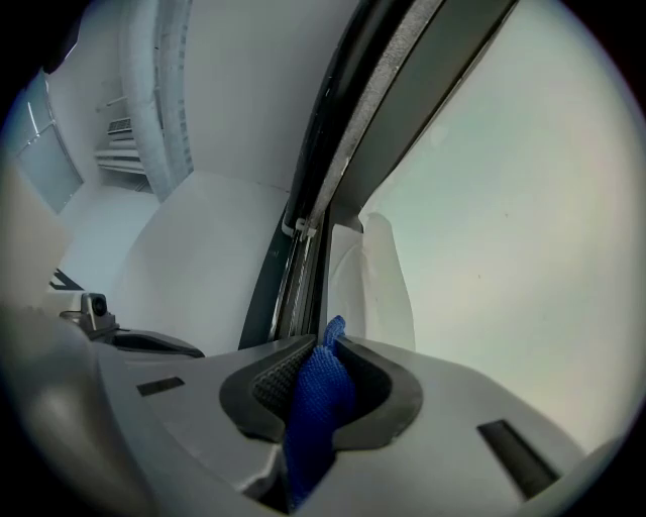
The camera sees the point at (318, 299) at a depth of 14.8 cm.
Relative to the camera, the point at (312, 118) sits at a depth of 9.8 cm.
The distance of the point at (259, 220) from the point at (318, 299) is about 19.7 cm.
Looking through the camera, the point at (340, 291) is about 15.7 cm away.
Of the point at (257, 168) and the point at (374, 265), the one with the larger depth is the point at (257, 168).
